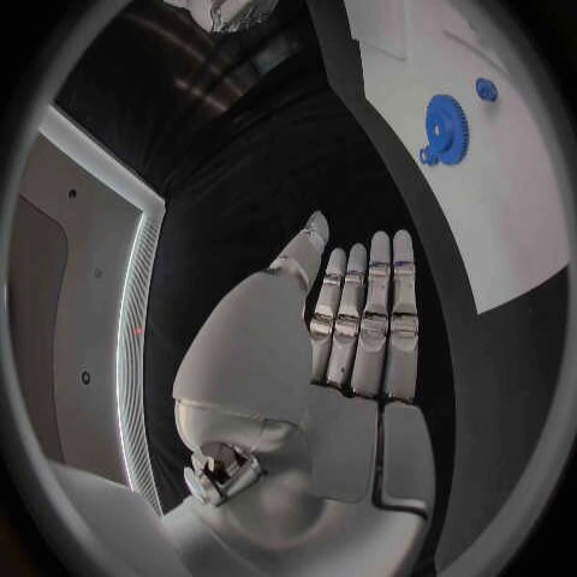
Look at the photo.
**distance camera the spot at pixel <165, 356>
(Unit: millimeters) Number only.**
1129

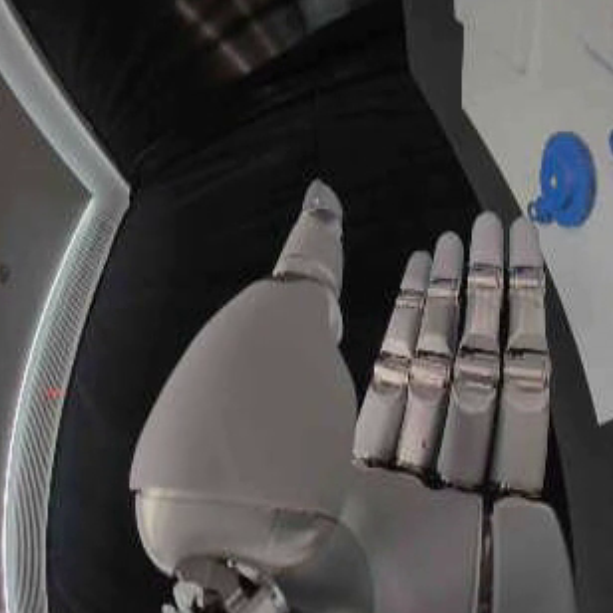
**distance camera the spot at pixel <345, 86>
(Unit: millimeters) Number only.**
1149

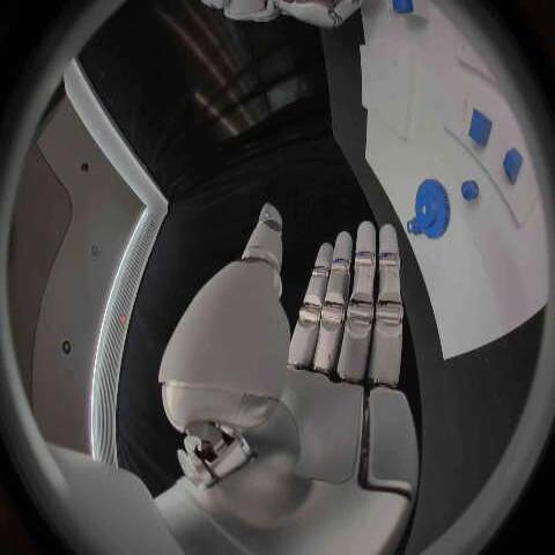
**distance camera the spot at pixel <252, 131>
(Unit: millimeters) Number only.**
1079

